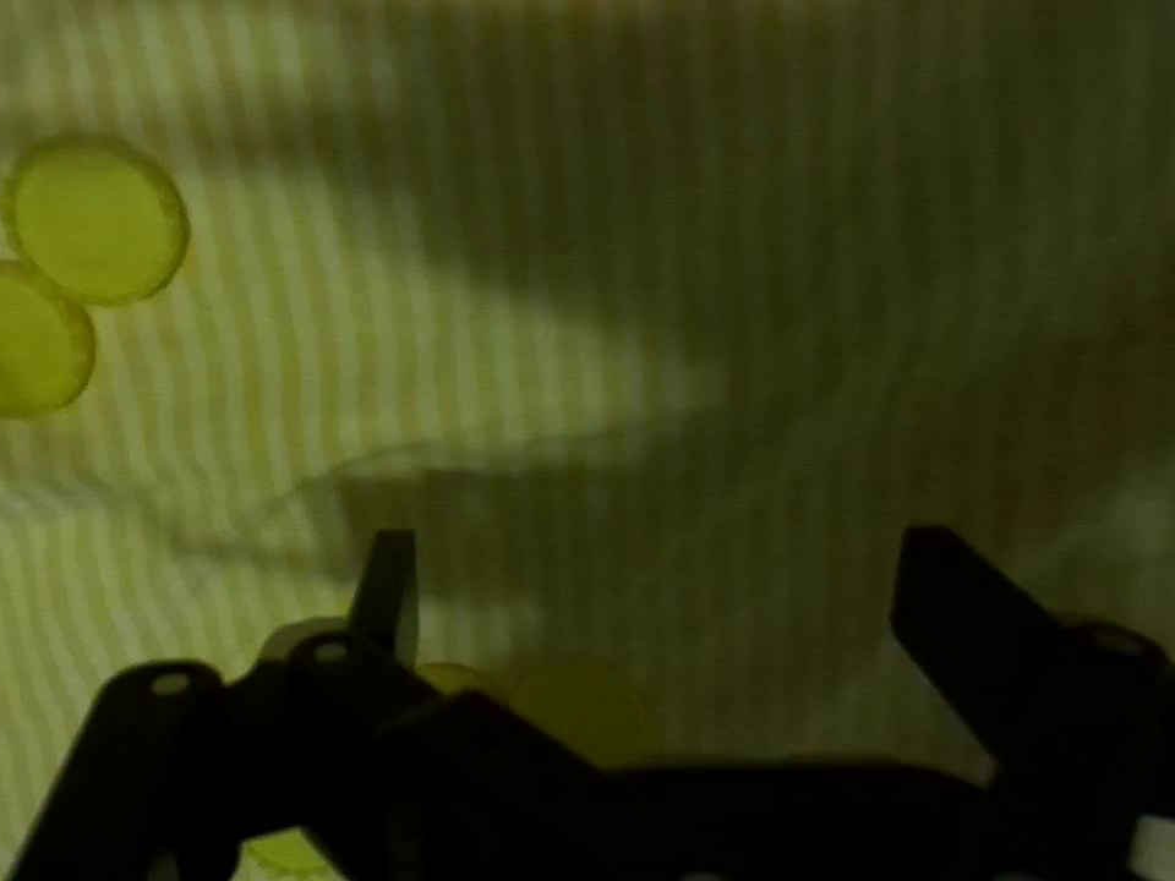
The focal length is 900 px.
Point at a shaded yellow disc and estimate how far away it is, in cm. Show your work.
Pixel: (573, 699)
Opposite edges: (534, 670), (655, 751)
Size in the image = √((655 - 534)² + (751 - 670)²) = 146 px
Actual size ≈ 3.5 cm
Depth = focal length · actual size / size in the image = 900 · 3.5 / 146 = 21.6 cm
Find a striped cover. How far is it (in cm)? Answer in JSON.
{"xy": [682, 289], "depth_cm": 17.1}
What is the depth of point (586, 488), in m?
0.189
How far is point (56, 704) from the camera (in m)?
0.219
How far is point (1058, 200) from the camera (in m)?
0.155
